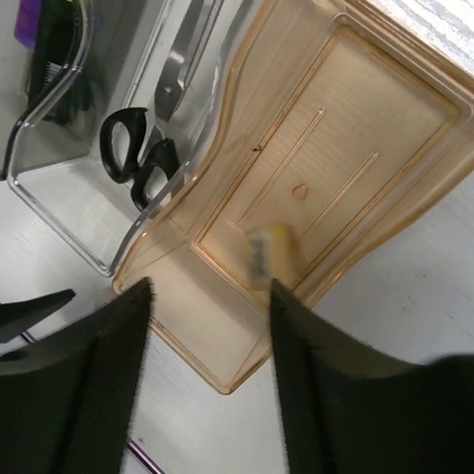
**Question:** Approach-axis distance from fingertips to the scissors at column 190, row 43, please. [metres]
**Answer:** about 0.079 metres

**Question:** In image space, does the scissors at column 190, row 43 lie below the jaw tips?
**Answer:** no

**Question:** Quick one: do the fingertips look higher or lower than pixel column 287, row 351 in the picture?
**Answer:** higher

